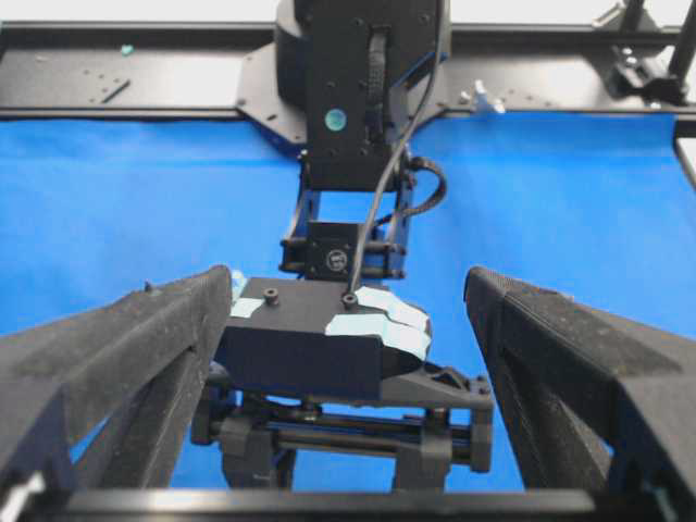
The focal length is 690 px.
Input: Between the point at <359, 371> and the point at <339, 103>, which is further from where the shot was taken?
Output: point at <339, 103>
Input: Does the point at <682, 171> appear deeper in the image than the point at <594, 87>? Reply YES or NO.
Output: NO
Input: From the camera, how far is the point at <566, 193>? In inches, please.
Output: 23.5
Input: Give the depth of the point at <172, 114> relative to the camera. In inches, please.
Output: 25.4
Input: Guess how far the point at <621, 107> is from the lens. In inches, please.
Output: 27.3
